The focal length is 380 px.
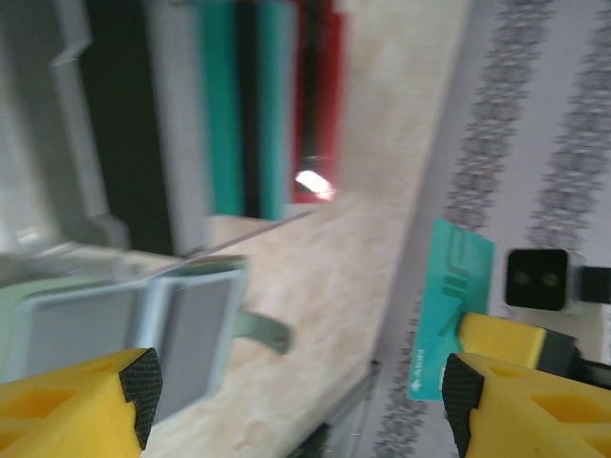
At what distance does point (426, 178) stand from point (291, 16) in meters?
0.580

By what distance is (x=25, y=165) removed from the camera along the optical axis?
0.138m

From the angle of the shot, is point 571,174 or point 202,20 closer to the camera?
point 202,20

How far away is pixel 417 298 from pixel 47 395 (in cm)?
67.1

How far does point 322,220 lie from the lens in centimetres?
35.4

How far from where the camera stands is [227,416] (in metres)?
0.309

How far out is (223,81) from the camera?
0.143m

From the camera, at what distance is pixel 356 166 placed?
383 mm

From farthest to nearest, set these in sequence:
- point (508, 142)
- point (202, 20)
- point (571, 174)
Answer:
1. point (508, 142)
2. point (571, 174)
3. point (202, 20)

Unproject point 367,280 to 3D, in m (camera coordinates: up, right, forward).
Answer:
(-0.066, 0.093, 0.518)

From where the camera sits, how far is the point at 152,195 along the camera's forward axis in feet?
0.419

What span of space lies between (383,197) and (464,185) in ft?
0.787

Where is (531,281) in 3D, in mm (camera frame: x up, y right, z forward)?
(-33, 153, 246)

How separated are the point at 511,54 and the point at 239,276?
0.602m

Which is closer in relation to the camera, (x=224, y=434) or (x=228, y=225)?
(x=228, y=225)

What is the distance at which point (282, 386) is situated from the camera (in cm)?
38.2

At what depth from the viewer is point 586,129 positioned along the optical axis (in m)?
0.550
